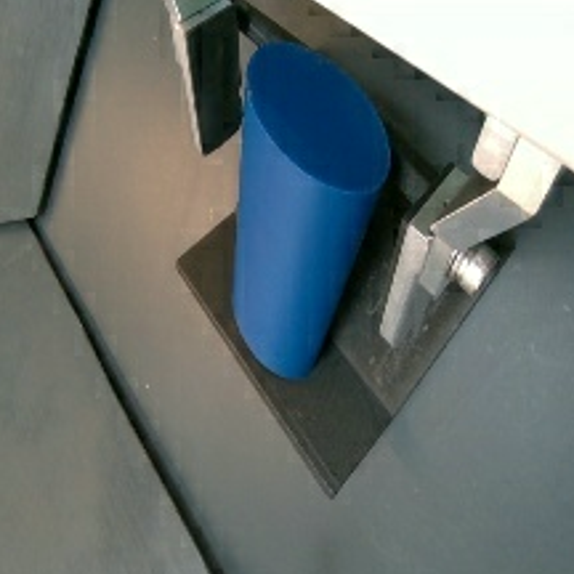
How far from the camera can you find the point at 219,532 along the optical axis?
0.890ft

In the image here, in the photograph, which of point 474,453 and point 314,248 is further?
point 474,453

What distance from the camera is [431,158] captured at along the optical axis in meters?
0.185

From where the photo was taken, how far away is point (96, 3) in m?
0.296

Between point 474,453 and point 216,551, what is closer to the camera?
point 474,453

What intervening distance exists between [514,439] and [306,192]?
4.96 inches

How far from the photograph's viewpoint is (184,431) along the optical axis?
11.06 inches

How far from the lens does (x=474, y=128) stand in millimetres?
175

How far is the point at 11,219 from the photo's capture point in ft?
1.162

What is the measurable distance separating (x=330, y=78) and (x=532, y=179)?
68 mm

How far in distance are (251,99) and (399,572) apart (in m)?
0.183

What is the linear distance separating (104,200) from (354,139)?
24.4 cm

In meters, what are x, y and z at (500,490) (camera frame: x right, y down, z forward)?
(0.092, 0.066, 0.179)

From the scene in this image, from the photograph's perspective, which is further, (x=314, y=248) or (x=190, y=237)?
(x=190, y=237)

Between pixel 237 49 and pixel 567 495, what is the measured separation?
0.598 feet

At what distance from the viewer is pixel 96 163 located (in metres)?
0.310

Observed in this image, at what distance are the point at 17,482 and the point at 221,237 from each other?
204 mm

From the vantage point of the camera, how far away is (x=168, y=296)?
0.917 feet

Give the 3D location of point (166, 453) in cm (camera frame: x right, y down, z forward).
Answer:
(-8.6, 8.9, 29.3)

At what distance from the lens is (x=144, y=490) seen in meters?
0.281

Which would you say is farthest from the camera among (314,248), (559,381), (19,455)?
(19,455)

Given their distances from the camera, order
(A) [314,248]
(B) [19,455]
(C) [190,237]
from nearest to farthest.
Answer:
1. (A) [314,248]
2. (C) [190,237]
3. (B) [19,455]

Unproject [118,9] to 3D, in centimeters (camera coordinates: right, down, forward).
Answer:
(-11.7, -14.5, 28.5)
